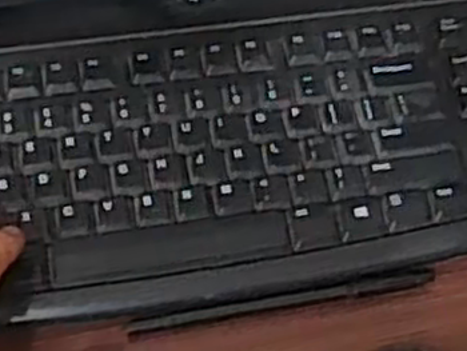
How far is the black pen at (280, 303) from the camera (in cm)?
44.5
